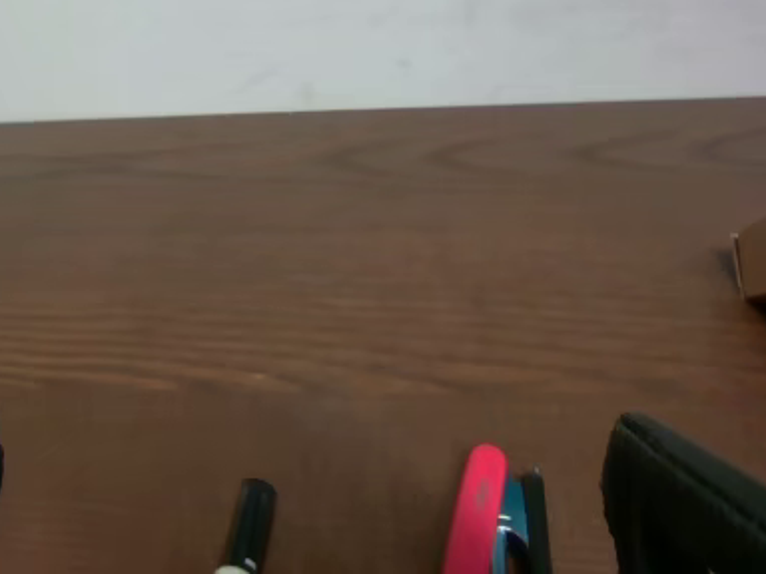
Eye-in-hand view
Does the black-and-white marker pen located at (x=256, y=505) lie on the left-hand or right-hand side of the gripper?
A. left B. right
A
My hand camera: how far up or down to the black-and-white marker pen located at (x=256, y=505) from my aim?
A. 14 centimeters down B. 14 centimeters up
A
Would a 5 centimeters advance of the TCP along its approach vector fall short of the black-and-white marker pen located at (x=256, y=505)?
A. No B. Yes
B
